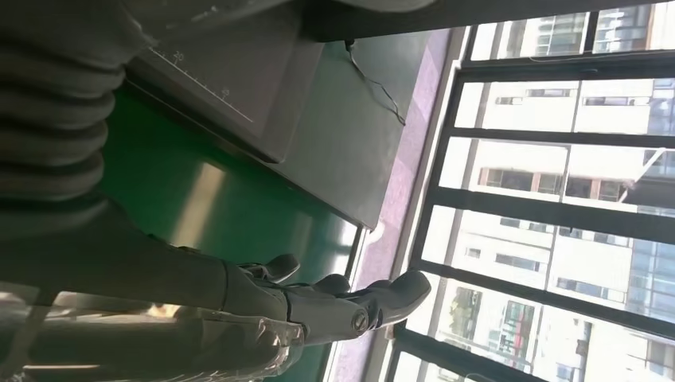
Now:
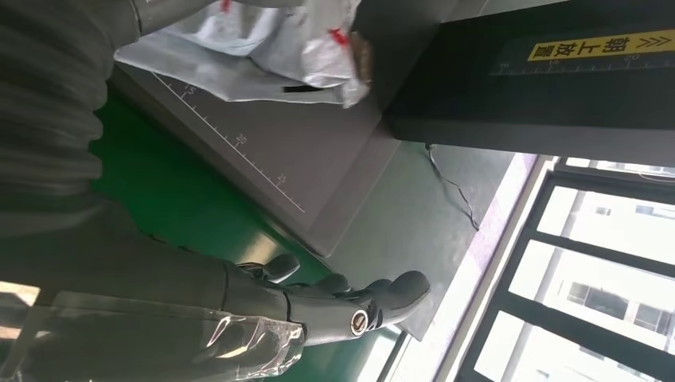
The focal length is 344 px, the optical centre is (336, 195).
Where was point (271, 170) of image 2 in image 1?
[213, 84]
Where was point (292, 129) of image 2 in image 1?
[223, 41]
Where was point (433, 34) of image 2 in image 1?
out of view
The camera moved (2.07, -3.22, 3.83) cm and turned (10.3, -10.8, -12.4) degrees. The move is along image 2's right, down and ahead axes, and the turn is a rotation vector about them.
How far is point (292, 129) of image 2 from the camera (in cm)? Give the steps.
Match in image 1: (223, 41)
Lens distortion: small
Without the rotation = (223, 41) rotated by (-10.3, 10.8, 12.4) degrees = (321, 102)
Shift in x = 321 - 292 = 29 px
Pixels from centre = 321 - 336 = -15 px
Depth = (focal length · move right - pixels from centre · move ahead) / shift = (344 · 2.07 - (-15) · 3.83) / 29 = (712.08 - (-57.45)) / 29 = 769.53 / 29 = 26.5 cm
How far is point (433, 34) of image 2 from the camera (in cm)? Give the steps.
Match in image 1: out of view, so can't triangulate
Depth by eye ≈ 36.0 cm
